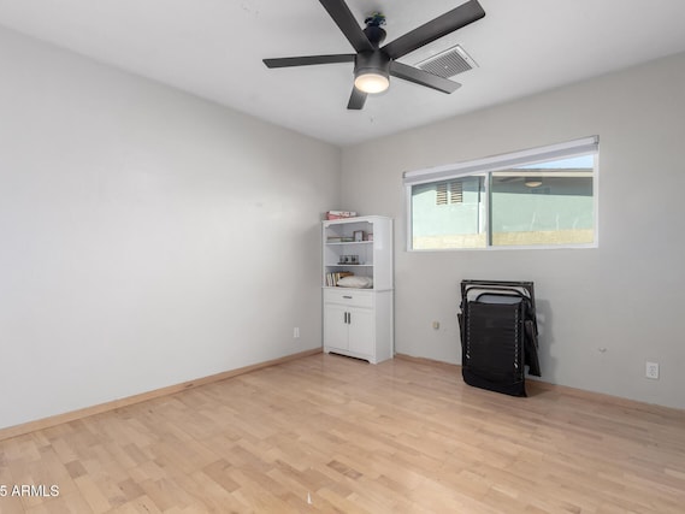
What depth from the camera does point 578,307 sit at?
9.33ft

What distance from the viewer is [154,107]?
10.0ft

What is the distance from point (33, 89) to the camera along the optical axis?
2496 mm

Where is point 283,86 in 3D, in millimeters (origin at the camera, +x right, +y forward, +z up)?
(-505, 3065, 1485)

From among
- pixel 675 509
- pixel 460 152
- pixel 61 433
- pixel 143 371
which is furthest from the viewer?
pixel 460 152

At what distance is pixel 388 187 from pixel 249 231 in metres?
1.70

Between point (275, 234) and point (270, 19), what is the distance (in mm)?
2165

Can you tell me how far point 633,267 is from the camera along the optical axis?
8.50ft

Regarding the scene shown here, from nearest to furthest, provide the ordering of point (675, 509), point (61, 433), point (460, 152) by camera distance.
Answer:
1. point (675, 509)
2. point (61, 433)
3. point (460, 152)

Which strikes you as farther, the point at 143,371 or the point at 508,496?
the point at 143,371

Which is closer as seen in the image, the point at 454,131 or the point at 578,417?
the point at 578,417

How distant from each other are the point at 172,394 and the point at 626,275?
385 centimetres

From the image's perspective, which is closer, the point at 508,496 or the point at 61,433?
the point at 508,496

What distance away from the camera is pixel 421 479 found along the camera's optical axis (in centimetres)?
179

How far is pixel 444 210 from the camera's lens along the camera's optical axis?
3.84 metres

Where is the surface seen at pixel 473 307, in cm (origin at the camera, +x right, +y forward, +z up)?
(117, 305, -45)

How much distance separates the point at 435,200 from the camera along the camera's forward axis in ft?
12.9

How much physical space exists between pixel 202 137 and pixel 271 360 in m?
2.38

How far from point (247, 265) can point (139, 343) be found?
1.19 metres

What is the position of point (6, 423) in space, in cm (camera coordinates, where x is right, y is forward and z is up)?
(-215, 236, -107)

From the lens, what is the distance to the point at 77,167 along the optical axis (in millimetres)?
2653

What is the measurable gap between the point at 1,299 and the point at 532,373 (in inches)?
153

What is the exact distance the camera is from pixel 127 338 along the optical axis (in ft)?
9.43
